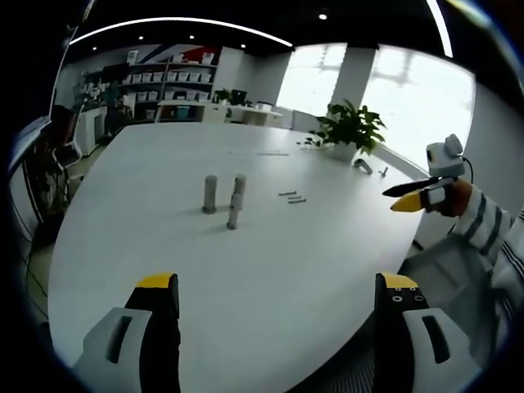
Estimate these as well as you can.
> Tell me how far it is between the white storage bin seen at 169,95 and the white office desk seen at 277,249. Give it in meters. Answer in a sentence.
As the crow flies, the white storage bin seen at 169,95 to the white office desk seen at 277,249 is 5.566m.
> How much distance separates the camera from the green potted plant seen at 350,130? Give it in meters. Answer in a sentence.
The green potted plant seen at 350,130 lies at roughly 0.860m from the camera.
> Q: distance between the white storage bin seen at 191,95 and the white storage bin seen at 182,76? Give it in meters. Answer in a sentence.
The distance of the white storage bin seen at 191,95 from the white storage bin seen at 182,76 is about 0.695m.
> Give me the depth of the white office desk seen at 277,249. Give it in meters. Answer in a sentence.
The camera is separated from the white office desk seen at 277,249 by 0.264m.
